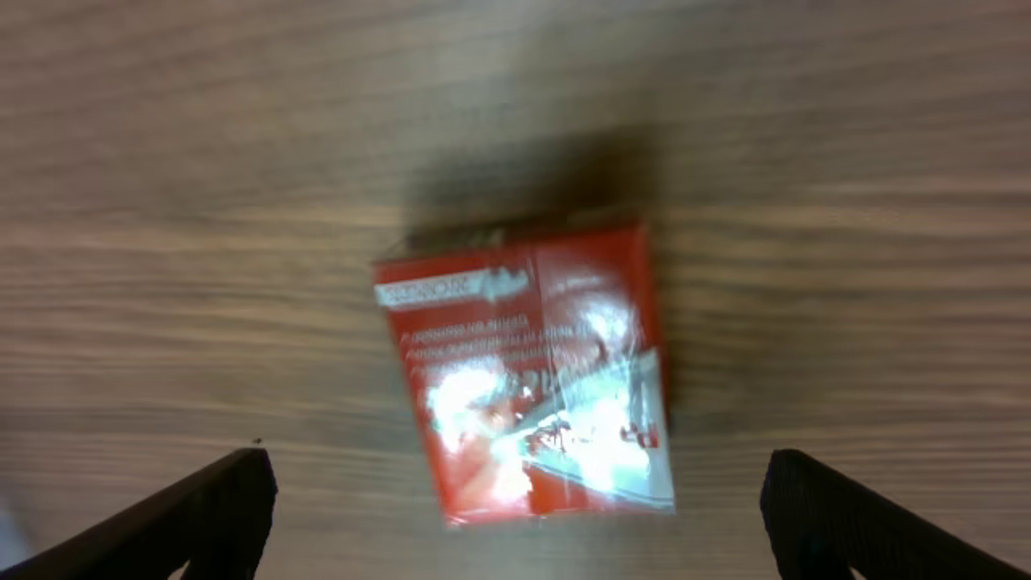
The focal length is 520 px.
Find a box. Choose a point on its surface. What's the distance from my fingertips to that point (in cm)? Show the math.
Where the fingertips would meet: pixel (509, 480), depth ≈ 9.5 cm
Box: pixel (517, 303), depth ≈ 13.3 cm
Ahead = object depth - fingertip depth = 13.3 - 9.5 = 3.8 cm
Right of the fingertips ≈ 0.2 cm
Down from the fingertips ≈ -3.1 cm
Straight-line distance = √(ahead² + right² + down²) = √(3.8² + 0.2² + (-3.1)²) = 4.9 cm
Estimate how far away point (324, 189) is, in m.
0.16
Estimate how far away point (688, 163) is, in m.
0.14
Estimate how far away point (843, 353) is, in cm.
16.0
